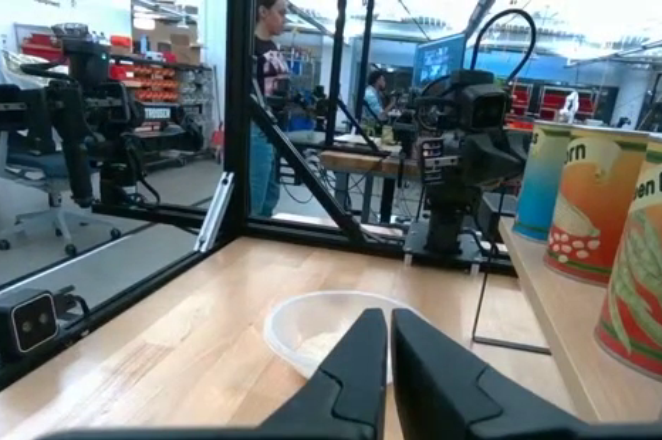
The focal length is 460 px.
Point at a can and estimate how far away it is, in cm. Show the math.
Location: (604, 151)
Edge pixels: (577, 279), (611, 129)
Size in the image = √((611 - 577)² + (279 - 129)²) = 154 px
Actual size ≈ 9.8 cm
Depth = focal length · actual size / size in the image = 460 · 9.8 / 154 = 29.3 cm
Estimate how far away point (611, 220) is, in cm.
28.9
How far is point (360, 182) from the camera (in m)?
2.303
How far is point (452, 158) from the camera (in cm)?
57.3
